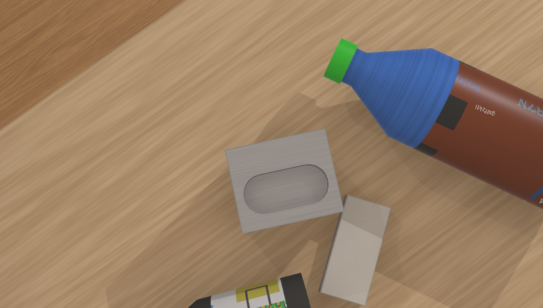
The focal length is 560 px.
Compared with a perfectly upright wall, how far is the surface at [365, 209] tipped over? around 90°
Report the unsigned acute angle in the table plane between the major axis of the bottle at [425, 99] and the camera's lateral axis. around 26°
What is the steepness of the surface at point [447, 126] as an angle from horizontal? around 32°
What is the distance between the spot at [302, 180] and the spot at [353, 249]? around 8 cm
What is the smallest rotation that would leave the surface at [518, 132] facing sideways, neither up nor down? around 83°
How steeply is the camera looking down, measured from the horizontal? around 83°
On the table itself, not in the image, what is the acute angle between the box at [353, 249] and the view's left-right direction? around 74°
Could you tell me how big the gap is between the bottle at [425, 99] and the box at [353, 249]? around 5 cm
